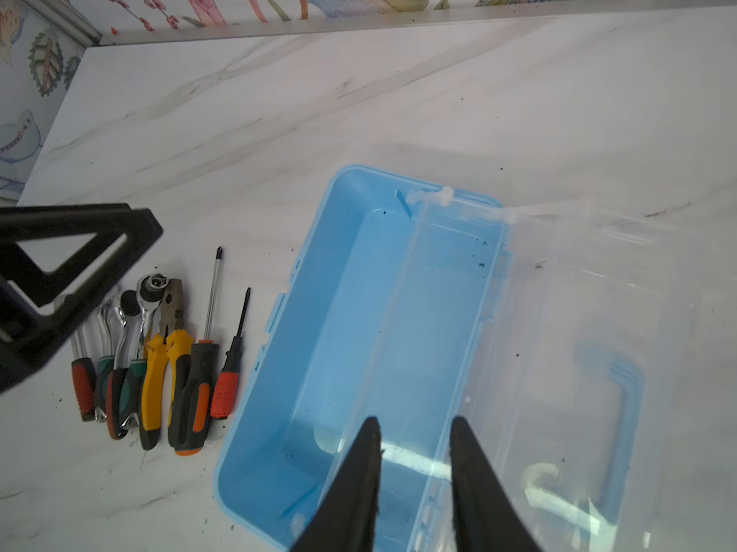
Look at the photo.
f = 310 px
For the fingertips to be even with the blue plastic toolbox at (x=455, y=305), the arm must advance 18 centimeters.
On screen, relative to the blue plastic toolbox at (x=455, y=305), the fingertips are lower.
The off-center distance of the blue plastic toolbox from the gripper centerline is 4 centimeters right.
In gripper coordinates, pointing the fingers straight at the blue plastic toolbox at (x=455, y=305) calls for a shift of 4 centimeters right and 8 centimeters down.
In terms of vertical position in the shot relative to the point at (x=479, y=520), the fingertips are further up.
